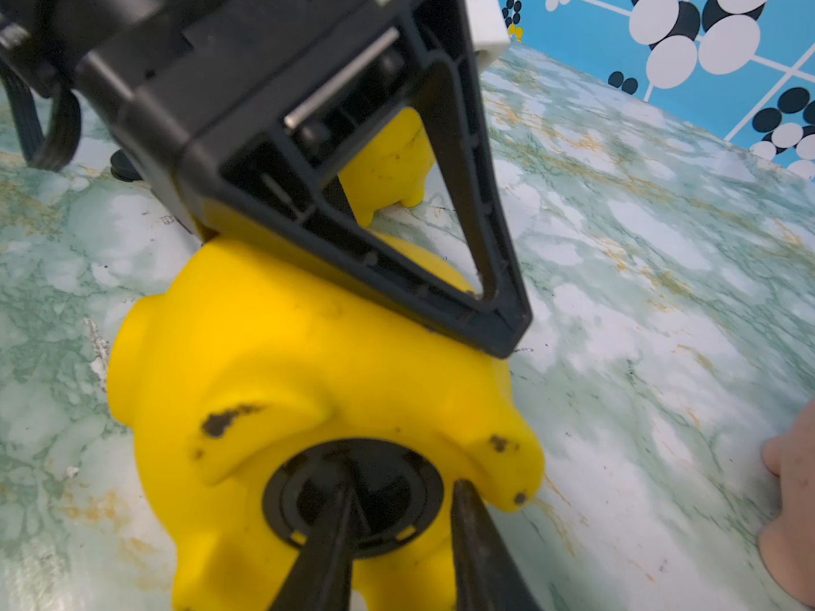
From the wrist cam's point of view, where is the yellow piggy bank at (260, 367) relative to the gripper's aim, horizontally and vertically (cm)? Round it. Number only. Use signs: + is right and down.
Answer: [-3, -4]
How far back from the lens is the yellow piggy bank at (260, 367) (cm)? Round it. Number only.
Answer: 7
